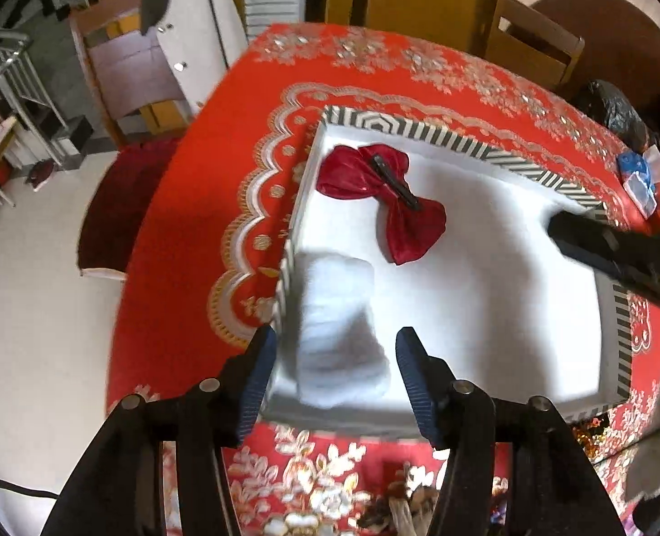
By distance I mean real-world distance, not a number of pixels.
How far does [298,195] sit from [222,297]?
0.083 m

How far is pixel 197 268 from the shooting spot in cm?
18.2

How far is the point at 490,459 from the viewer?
0.149 ft

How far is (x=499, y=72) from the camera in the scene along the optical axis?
35.2cm

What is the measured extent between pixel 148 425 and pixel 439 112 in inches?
13.98

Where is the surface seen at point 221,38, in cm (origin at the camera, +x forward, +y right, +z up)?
(45.9, -26.1, 54.4)

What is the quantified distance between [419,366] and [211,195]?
193 millimetres

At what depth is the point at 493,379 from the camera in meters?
0.165

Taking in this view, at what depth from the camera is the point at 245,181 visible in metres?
0.211

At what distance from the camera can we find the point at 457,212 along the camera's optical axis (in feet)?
0.690

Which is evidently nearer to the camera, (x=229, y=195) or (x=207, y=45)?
(x=229, y=195)

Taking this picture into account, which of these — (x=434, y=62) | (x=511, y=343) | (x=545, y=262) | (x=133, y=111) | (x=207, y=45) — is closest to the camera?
(x=511, y=343)

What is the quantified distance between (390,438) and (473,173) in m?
0.231

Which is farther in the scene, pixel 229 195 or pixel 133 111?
pixel 133 111

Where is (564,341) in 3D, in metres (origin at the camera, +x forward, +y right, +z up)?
(0.178, 0.208, -0.066)

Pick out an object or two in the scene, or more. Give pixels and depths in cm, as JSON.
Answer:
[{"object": "black clip", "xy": [395, 181], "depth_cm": 19.2}, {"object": "red embroidered tablecloth", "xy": [193, 224], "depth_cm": 19.4}]

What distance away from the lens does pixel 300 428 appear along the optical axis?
125 mm

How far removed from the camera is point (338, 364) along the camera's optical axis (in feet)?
0.417
